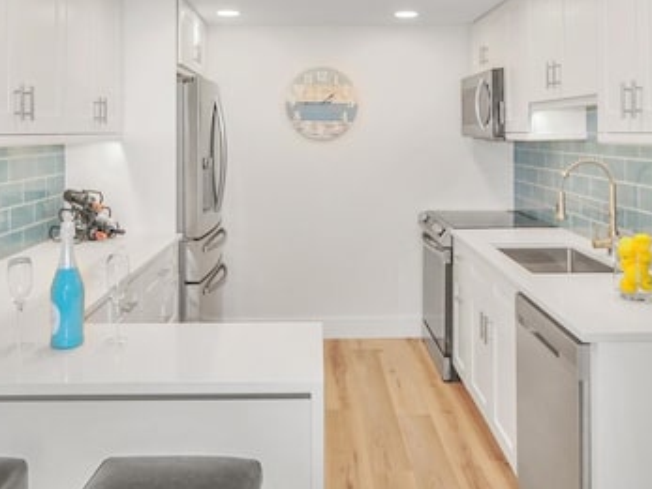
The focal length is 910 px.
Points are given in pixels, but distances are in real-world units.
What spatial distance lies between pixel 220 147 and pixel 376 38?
1.46m

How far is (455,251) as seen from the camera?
502 centimetres

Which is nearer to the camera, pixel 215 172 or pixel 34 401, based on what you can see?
pixel 34 401

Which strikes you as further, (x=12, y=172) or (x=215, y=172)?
(x=215, y=172)

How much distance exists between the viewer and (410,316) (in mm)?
6394

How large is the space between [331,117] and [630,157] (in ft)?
8.76

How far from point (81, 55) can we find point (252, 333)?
212 cm

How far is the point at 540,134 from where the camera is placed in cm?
460

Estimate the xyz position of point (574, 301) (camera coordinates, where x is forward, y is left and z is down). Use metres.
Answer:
(2.90, -0.79, 0.18)

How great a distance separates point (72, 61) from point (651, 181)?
2.47 meters

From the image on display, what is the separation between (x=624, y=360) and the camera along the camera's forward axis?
96.9 inches

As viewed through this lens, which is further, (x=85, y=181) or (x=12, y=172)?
(x=85, y=181)

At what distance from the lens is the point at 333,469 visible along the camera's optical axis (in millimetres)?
3829

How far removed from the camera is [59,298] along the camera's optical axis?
2.24 metres

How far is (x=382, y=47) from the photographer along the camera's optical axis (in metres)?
6.21

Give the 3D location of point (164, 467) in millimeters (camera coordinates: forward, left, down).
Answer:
(1933, 343, 473)

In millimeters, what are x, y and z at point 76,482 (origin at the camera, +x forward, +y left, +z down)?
(2230, 611, 582)

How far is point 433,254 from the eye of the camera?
556 centimetres

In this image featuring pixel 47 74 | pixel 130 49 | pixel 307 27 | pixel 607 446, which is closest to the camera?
pixel 607 446

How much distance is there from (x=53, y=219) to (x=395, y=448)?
209cm

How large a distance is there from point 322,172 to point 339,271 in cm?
70

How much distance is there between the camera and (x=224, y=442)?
2233mm

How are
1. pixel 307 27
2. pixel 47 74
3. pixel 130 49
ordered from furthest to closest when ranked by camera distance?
pixel 307 27 > pixel 130 49 > pixel 47 74
